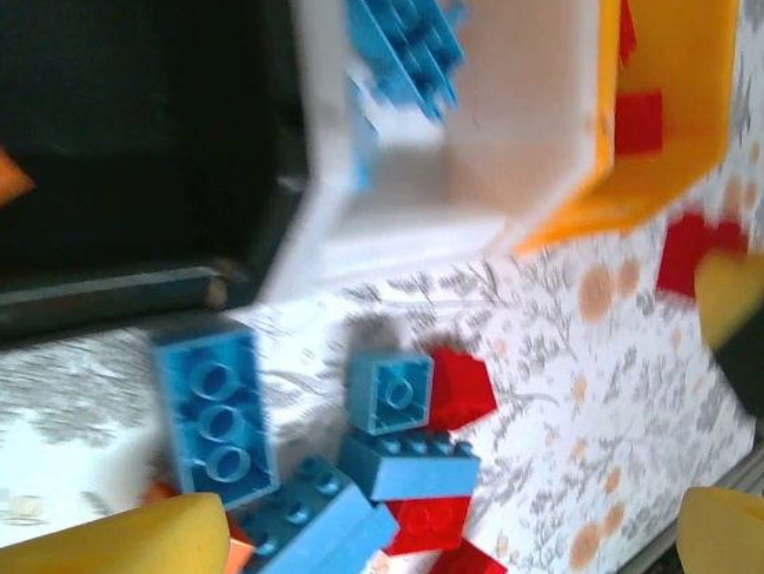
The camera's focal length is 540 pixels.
Suppose the left side of the image were blacked out. Would the part of the yellow-orange bin @ 684,22 be hidden? no
To approach the long blue brick @ 304,520 from its side facing toward the gripper, should you come in from the right or left, in the camera's view? right
